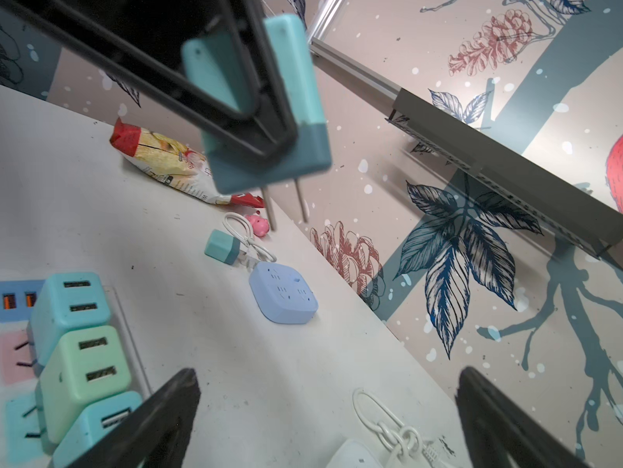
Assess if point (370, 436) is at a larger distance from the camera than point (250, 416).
Yes.
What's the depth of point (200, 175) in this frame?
Around 0.501 metres.
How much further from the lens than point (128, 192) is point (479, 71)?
Around 0.146 metres.
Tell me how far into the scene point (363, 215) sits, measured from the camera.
Around 0.683 metres.
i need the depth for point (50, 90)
Around 0.527 metres.
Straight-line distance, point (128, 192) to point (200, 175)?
Around 0.118 metres.
